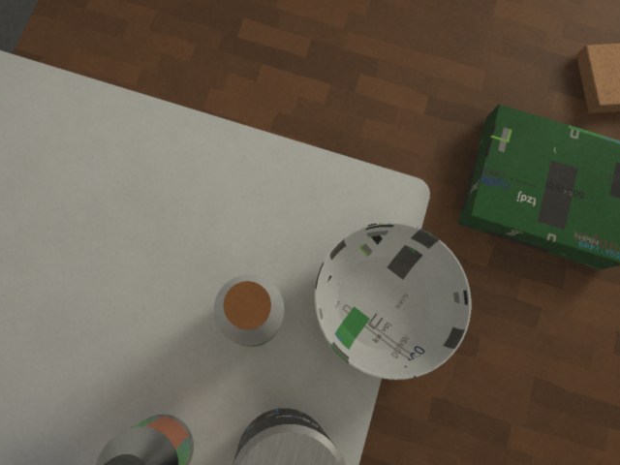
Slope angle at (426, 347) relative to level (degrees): 45
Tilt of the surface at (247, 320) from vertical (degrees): 90
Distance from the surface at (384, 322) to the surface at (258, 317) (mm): 148
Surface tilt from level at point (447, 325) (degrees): 51
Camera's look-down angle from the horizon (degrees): 77
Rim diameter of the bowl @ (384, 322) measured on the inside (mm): 118
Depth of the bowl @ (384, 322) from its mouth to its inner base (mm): 34
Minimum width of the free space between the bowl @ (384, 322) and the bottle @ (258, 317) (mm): 25
